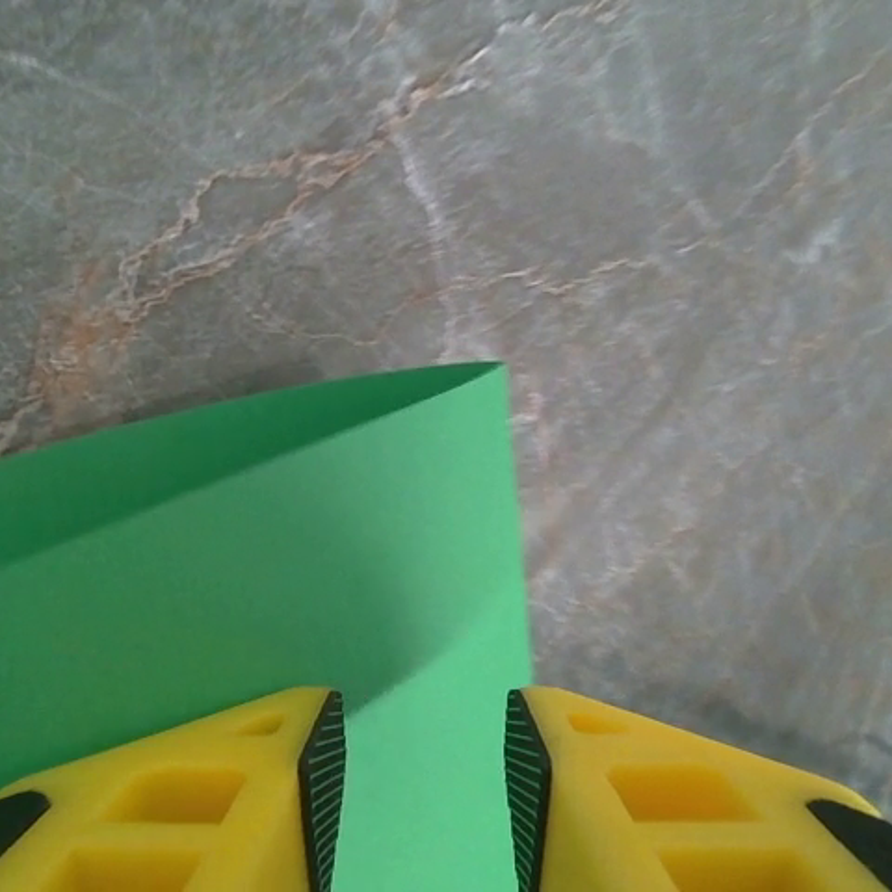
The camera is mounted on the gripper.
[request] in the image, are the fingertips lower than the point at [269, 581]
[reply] Yes.
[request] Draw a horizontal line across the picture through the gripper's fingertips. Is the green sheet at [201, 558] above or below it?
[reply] The green sheet at [201, 558] appears above the gripper's fingertips in the picture.
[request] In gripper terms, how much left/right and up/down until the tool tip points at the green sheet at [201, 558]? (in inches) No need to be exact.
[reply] Aiming the tool tip at the green sheet at [201, 558] without moving forward requires 1 in left and 1 in up.
